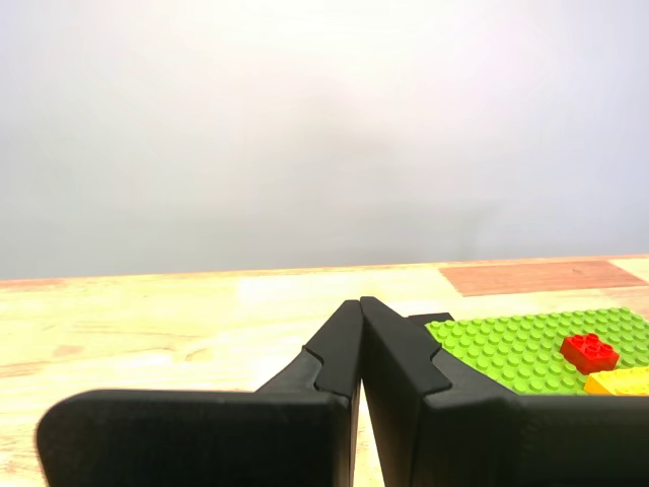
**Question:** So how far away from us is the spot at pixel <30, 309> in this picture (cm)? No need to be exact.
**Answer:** 41cm.

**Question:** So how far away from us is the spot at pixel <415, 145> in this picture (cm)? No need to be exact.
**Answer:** 103cm.

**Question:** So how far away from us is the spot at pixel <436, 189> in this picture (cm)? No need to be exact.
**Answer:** 109cm.

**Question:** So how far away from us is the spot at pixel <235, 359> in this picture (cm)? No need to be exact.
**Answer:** 35cm.

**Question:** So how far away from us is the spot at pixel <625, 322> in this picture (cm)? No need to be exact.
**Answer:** 44cm.

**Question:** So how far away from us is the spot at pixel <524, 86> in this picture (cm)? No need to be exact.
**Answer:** 102cm.

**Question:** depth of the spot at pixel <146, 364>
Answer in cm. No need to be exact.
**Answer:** 34cm.

